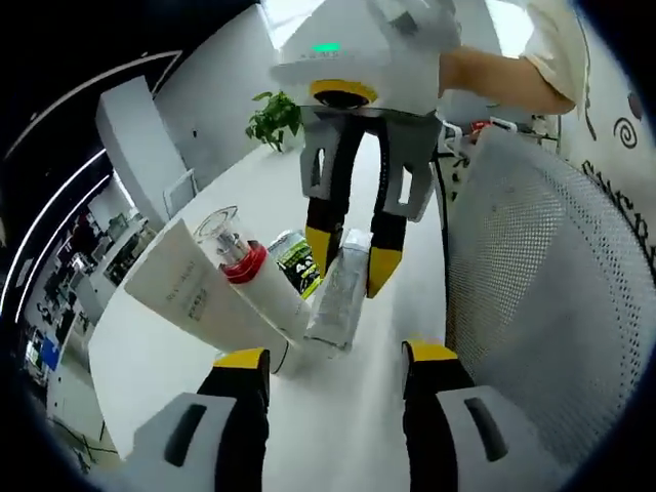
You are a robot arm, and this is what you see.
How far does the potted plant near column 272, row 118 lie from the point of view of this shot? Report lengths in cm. 83.0
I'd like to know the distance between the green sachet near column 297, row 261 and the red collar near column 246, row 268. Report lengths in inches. 7.0
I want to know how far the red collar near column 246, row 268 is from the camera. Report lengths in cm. 15.6
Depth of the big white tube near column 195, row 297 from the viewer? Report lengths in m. 0.119
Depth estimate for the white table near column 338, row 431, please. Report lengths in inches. 5.8
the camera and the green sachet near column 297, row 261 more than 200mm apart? Yes.
